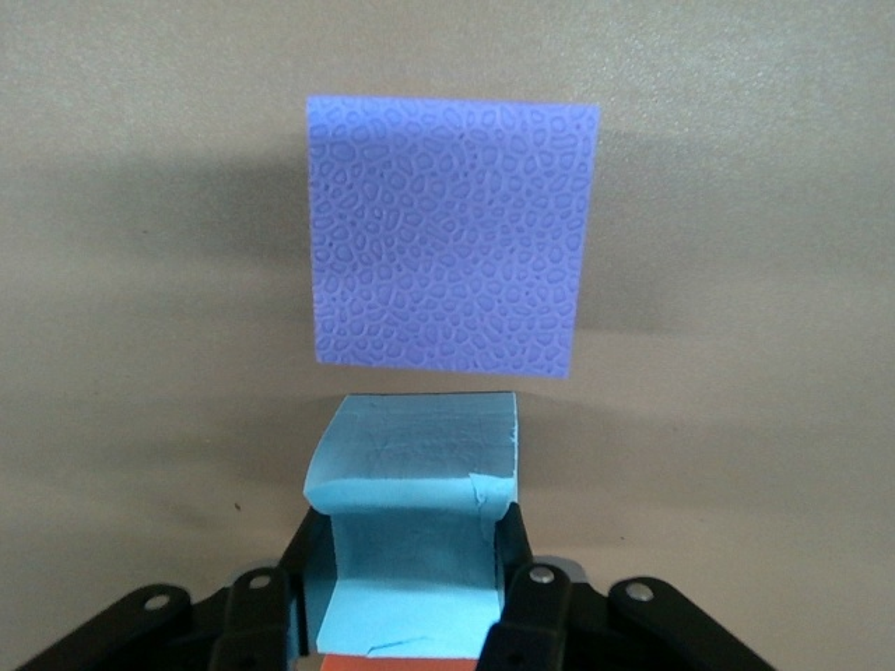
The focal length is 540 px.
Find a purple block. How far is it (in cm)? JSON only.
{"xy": [449, 203], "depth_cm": 17.4}
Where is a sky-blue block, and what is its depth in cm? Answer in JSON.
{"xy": [411, 474], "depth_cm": 14.9}
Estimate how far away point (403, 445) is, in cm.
16.5
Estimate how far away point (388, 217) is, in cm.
17.8
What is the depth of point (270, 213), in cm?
18.1
